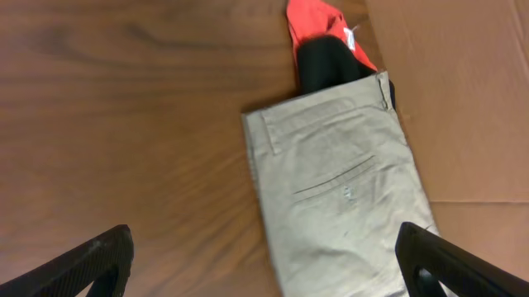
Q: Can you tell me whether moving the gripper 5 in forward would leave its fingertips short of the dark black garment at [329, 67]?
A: Yes.
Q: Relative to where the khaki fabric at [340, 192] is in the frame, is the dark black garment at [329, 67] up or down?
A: Up.
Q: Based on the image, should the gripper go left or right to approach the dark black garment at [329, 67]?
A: Right.
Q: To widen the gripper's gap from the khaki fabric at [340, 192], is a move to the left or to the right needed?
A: Left.
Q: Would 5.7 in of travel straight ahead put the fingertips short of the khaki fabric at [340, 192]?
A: Yes.
